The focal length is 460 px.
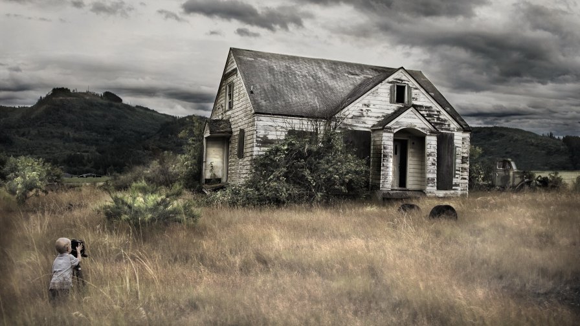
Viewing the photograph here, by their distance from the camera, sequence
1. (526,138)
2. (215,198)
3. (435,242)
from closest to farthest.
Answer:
(435,242)
(215,198)
(526,138)

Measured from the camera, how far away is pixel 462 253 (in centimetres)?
797

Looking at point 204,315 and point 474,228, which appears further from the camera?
point 474,228

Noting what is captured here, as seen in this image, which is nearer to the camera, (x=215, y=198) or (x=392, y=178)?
(x=215, y=198)

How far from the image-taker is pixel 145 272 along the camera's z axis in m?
6.50

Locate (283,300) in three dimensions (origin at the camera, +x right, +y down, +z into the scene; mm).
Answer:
(-73, 1638, 5445)

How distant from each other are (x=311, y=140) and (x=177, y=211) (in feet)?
25.1

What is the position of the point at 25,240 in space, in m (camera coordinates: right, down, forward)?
(-4.85, 1.43, 8.38)

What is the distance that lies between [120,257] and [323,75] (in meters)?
15.3

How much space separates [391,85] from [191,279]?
15222 millimetres

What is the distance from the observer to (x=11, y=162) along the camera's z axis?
18.5 m

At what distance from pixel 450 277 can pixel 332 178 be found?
30.3ft

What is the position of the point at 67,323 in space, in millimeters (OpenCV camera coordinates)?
(-2281, 1644, 4691)

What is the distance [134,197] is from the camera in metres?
9.88

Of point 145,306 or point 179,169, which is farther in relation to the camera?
point 179,169

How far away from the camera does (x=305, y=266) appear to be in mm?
7094

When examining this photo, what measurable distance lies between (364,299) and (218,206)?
9.65 metres

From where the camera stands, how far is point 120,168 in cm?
5659

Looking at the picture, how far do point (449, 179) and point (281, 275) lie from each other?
1458 centimetres

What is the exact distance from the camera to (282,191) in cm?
1501

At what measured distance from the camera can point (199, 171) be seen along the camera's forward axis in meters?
22.9

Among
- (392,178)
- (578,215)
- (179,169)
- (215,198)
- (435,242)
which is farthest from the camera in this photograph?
(179,169)

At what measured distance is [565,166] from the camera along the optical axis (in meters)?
57.8
